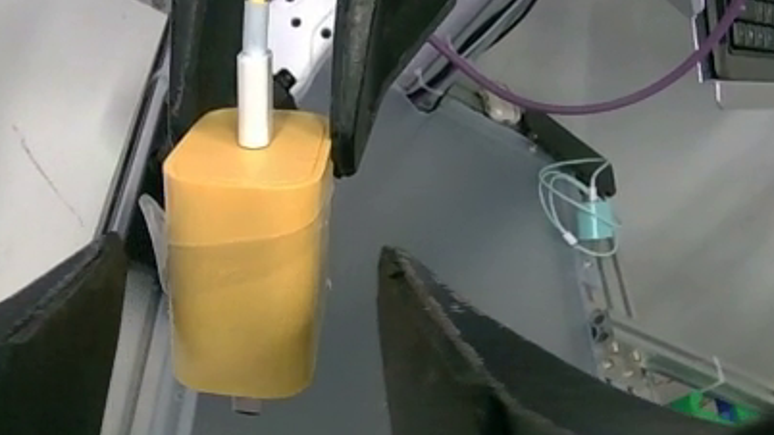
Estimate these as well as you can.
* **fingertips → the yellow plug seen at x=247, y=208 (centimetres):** 2.4
